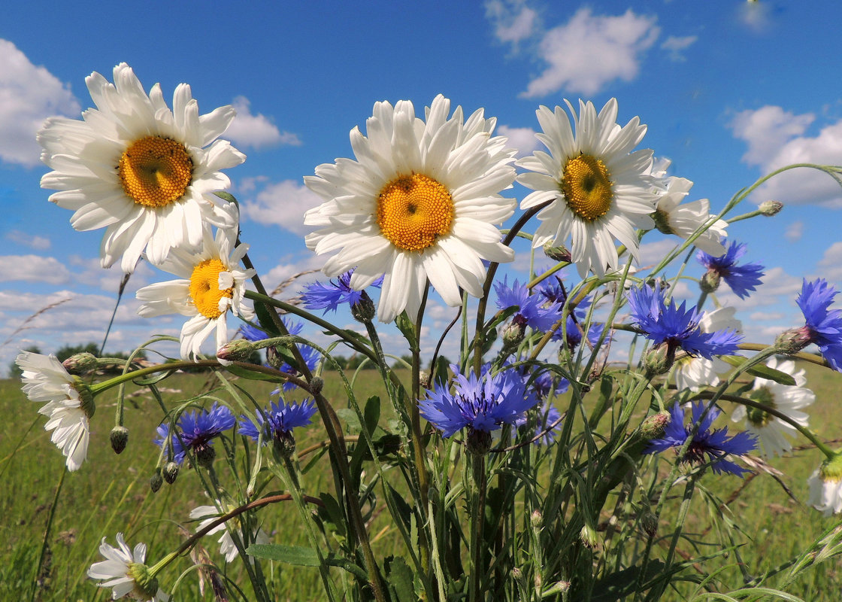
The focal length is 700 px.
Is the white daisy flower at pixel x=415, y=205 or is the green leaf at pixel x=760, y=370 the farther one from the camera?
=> The green leaf
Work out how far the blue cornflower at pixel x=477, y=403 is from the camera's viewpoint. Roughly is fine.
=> Around 18 cm
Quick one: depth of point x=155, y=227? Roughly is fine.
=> Around 19 cm
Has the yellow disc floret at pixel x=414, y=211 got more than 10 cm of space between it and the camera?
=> Yep
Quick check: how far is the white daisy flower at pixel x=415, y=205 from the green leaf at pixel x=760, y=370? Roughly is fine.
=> Around 11 cm
